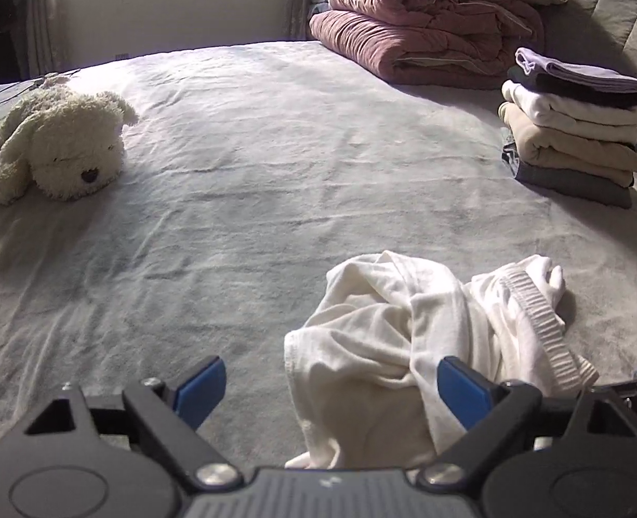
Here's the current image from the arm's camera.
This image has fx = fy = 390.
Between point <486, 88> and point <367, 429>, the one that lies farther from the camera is point <486, 88>.
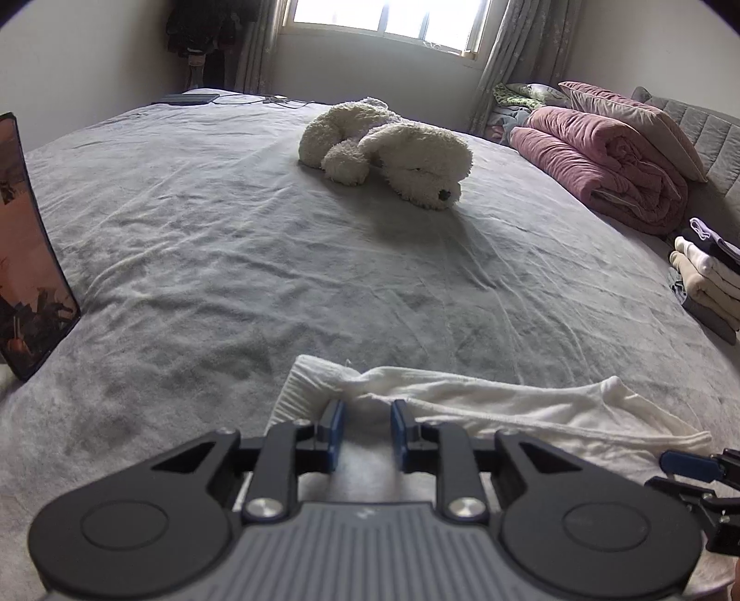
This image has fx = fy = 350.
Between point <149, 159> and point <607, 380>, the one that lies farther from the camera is point <149, 159>.
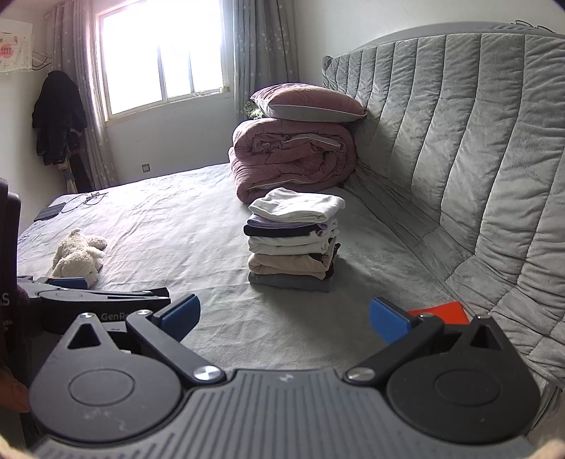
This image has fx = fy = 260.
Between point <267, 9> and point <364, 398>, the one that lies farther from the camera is point <267, 9>.
